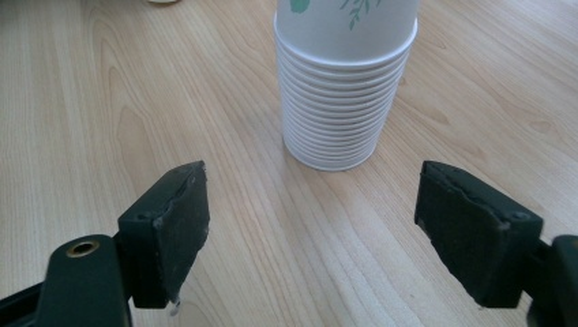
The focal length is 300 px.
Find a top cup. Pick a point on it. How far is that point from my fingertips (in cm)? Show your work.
Where the fingertips would meet: pixel (311, 180), depth: about 11.2 cm
Top cup: pixel (348, 32), depth: about 12.2 cm
Forward = object depth - fingertip depth = 12.2 - 11.2 = 1.0 cm
Right of the fingertips: about 1.6 cm
Down from the fingertips: about -6.1 cm
Total distance = sqrt(forward^2 + right^2 + down^2) = sqrt(1.0^2 + 1.6^2 + (-6.1)^2) = 6.4 cm
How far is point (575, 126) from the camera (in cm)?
22.4
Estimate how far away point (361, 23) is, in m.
0.12
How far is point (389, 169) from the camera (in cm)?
21.2
